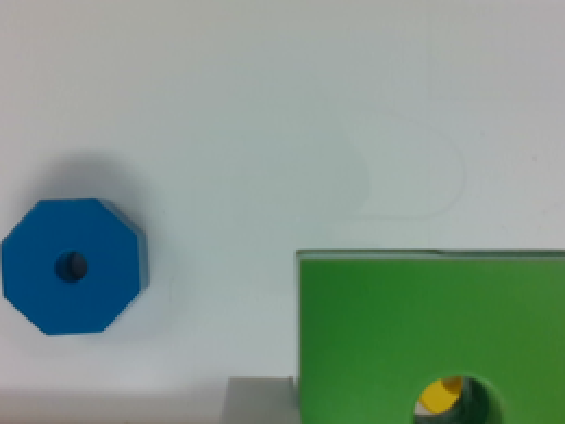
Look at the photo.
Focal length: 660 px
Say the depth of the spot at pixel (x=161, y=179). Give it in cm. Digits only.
37.6
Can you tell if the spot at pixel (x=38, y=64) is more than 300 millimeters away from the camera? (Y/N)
Y.
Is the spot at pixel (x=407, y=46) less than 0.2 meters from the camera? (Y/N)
N.
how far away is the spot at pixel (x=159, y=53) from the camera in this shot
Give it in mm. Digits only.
376
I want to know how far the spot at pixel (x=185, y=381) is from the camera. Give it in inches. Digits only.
14.8
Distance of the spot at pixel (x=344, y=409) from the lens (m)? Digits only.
0.098
